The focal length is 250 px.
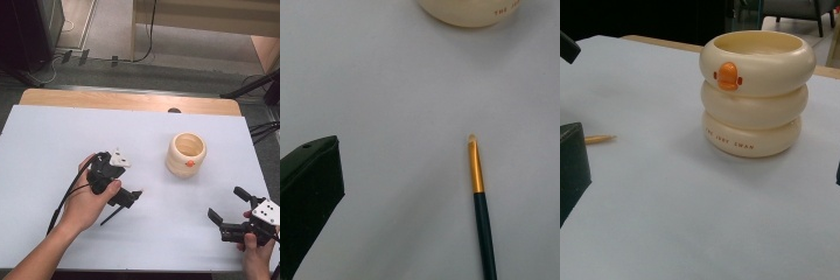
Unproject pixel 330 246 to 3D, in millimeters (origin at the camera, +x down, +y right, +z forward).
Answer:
(64, -53, 156)

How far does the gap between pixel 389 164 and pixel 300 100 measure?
0.276 ft

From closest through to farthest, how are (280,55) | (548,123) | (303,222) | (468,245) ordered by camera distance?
1. (303,222)
2. (468,245)
3. (548,123)
4. (280,55)

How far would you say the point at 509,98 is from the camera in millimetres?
194

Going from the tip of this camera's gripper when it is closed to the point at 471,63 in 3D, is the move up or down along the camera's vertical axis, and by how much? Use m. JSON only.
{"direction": "up", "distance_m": 0.065}

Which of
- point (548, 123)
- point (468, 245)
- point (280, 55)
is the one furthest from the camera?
point (280, 55)

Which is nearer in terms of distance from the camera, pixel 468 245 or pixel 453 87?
pixel 468 245

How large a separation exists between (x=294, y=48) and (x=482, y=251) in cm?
21.0

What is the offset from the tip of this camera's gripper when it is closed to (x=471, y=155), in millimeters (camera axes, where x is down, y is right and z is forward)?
(9, 17, 60)

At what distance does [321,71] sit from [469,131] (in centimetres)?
12.5

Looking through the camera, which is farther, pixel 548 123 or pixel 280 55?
pixel 280 55

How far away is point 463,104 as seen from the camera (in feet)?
0.632

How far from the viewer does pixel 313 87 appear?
0.657ft

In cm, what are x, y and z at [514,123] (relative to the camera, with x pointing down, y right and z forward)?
(-1.3, 7.2, 18.6)

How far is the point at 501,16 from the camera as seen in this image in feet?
0.672

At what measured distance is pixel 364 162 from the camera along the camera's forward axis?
176 mm

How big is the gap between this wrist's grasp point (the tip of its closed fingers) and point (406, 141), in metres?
0.077

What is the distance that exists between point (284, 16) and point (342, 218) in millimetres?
183

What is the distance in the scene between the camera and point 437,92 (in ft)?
0.646

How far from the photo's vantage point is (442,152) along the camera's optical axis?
17.8cm

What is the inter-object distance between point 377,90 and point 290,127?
0.067m

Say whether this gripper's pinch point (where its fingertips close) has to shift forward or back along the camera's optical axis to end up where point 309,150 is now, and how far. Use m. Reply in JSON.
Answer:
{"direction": "back", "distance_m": 0.029}

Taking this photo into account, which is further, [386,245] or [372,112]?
[372,112]

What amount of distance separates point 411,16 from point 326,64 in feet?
0.281

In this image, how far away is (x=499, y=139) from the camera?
18.1 cm

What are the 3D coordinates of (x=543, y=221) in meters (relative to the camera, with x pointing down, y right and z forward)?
(0.053, 0.081, 0.159)

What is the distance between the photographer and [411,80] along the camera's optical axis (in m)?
0.201
